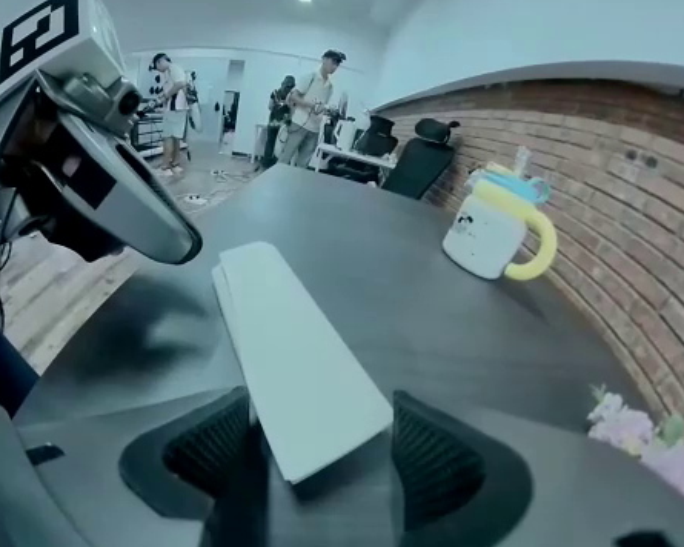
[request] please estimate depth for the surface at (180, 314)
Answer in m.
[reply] 0.143 meters
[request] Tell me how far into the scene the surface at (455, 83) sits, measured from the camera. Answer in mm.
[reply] 1166 millimeters
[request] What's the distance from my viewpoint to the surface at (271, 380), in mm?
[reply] 103 millimeters
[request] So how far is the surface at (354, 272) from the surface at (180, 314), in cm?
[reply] 17.7 centimeters
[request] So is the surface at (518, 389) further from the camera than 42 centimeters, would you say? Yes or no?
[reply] No
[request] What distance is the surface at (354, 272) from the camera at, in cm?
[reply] 26.0 centimeters
